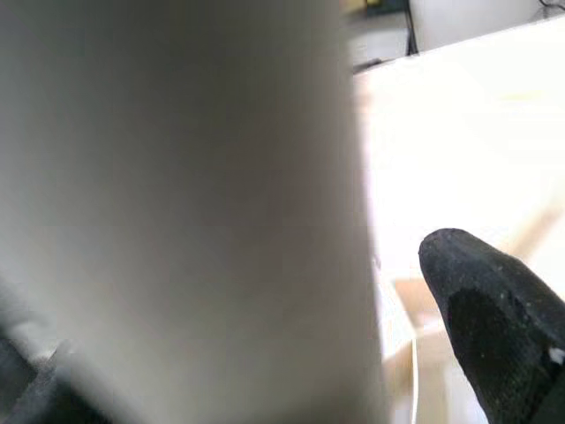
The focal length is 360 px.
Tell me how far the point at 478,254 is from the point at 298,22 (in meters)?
0.058

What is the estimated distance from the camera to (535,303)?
61 millimetres

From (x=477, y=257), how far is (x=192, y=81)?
65 mm

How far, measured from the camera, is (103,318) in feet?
0.183

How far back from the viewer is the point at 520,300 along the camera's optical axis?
0.062 meters

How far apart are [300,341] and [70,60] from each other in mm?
54

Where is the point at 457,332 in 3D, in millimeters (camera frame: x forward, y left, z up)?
(76, -37, -26)

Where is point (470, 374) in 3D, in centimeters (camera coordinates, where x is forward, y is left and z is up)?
(7.2, -3.8, -3.3)

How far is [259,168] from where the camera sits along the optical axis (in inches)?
2.13

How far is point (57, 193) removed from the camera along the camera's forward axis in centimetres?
5.1

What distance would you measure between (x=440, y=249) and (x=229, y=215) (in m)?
0.056

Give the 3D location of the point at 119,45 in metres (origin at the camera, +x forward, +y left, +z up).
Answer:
(0.048, 0.022, 0.022)

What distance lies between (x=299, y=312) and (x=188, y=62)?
42 mm

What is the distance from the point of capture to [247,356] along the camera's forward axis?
0.199ft

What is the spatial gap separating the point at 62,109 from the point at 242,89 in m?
0.025

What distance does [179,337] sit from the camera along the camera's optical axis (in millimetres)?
57

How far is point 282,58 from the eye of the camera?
5.5cm

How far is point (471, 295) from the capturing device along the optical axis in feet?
0.236
